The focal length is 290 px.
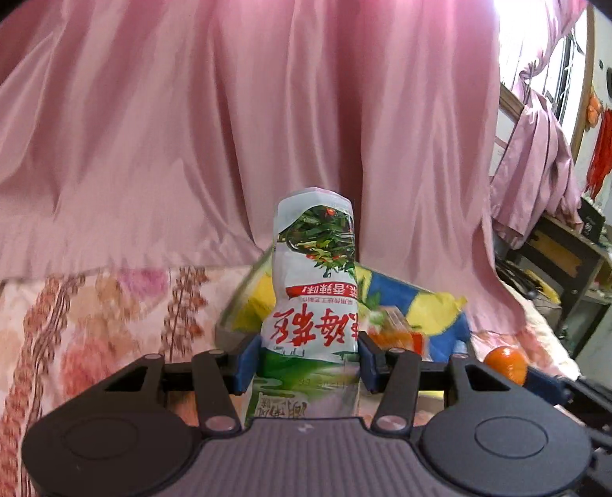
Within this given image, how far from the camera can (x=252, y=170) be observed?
0.477 meters

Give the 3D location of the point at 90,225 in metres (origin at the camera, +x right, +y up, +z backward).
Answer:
(-0.343, 0.043, -0.372)

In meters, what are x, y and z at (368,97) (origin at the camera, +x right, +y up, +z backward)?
(0.106, 0.261, -0.446)

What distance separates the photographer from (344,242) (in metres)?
0.156

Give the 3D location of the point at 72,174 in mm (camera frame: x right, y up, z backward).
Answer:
(-386, 131, -356)

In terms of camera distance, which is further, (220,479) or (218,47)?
(218,47)

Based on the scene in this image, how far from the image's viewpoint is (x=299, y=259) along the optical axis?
0.484 ft

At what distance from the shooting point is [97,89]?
32.2 centimetres

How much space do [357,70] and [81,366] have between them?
0.592 metres

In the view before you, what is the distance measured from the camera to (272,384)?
117mm

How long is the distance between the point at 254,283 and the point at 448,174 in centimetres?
45.2

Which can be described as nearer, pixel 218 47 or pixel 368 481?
pixel 368 481

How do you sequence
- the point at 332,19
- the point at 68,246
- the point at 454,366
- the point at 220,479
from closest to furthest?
1. the point at 220,479
2. the point at 454,366
3. the point at 68,246
4. the point at 332,19

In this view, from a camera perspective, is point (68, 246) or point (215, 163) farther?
point (215, 163)

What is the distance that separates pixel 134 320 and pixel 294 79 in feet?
1.452

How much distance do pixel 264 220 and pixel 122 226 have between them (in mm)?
258

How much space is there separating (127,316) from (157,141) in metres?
0.316

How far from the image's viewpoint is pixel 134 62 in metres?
0.354

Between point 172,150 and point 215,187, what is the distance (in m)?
0.109

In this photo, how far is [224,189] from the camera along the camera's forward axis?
506 millimetres

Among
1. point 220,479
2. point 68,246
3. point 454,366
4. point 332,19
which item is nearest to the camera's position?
point 220,479

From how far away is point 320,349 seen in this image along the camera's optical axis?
12.1 cm

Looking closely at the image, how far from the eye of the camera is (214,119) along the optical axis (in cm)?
43.1
